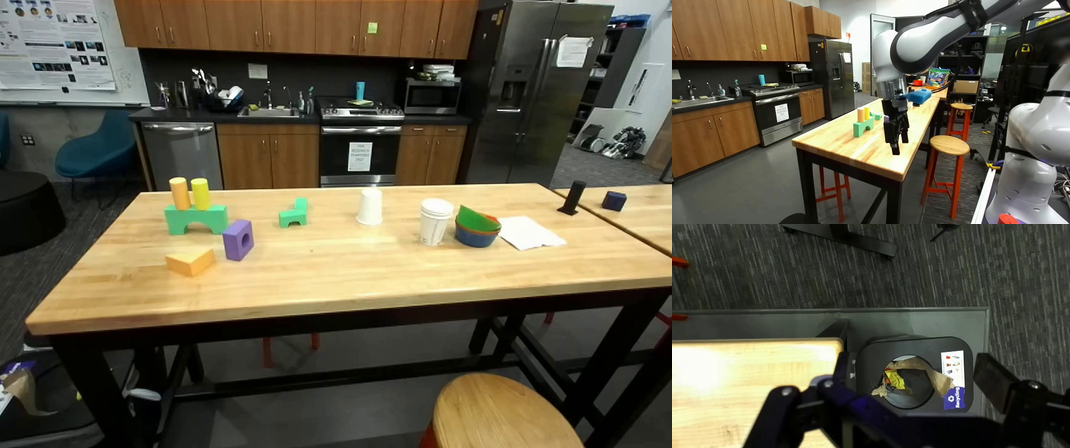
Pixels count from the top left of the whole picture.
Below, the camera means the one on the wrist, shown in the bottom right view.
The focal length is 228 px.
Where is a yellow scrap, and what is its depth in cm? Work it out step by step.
Pixel: (895, 379)
Opposite edges: (891, 370), (900, 389)
Span in pixels = √((900 - 891)² + (389 - 370)²) = 21 px
Real span ≈ 8.3 cm
Distance from the camera = focal length · real span / span in pixels = 228 · 8.3 / 21 = 90.1 cm
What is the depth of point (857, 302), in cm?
126.3
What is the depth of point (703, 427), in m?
0.293
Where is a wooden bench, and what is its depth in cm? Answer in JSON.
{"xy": [734, 364], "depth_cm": 28.5}
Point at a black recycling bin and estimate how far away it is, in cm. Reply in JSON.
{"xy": [914, 346], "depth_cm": 78.7}
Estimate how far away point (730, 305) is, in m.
1.218
